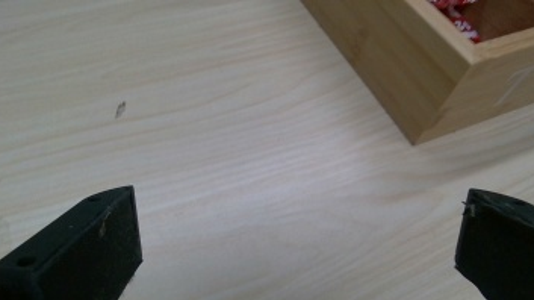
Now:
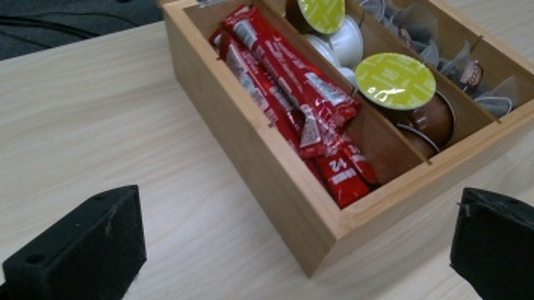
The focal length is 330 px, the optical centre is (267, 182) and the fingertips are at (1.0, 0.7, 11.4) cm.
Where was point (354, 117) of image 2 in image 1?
out of view
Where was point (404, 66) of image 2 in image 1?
out of view
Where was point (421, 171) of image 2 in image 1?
out of view
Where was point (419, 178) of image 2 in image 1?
out of view
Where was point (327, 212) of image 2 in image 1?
[459, 43]
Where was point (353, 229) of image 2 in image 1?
[487, 59]
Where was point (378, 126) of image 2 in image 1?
out of view
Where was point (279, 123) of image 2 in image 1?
out of view
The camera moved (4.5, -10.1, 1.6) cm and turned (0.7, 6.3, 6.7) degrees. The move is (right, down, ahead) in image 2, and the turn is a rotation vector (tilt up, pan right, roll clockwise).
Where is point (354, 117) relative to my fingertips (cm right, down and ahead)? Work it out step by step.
Same point in image 1: out of view, so can't triangulate
Depth by eye ≈ 22.5 cm
Right of the camera = (x - centre x) × depth / focal length = (354 - 267) × 22.5 / 330 = 5.9 cm
Down from the camera = (y - centre y) × depth / focal length = (117 - 182) × 22.5 / 330 = -4.4 cm
From the fingertips = (right, down, depth) - fingertips = (5.9, -4.4, 22.5) - (1.0, 0.7, 11.4) = (4.9, -5.1, 11.1) cm
Between the fingers? no
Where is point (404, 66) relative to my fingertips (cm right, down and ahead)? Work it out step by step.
Same point in image 1: out of view, so can't triangulate
Depth by eye ≈ 22.6 cm
Right of the camera = (x - centre x) × depth / focal length = (404 - 267) × 22.6 / 330 = 9.4 cm
Down from the camera = (y - centre y) × depth / focal length = (66 - 182) × 22.6 / 330 = -7.9 cm
From the fingertips = (right, down, depth) - fingertips = (9.4, -7.9, 22.6) - (1.0, 0.7, 11.4) = (8.4, -8.6, 11.2) cm
Between the fingers? no
